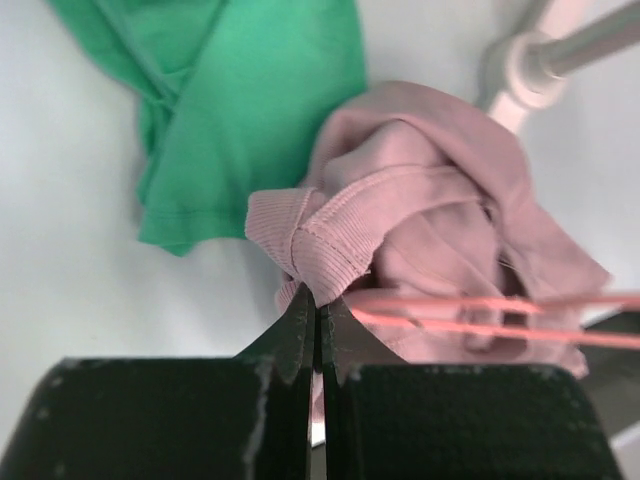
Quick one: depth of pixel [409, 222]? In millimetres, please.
215mm
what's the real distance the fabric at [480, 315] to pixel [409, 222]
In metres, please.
0.075m
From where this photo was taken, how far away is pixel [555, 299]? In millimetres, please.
294mm
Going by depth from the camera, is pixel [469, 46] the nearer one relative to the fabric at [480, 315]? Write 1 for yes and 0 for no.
0
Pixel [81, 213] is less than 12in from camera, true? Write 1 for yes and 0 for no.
1
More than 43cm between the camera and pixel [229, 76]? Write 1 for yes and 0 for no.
0
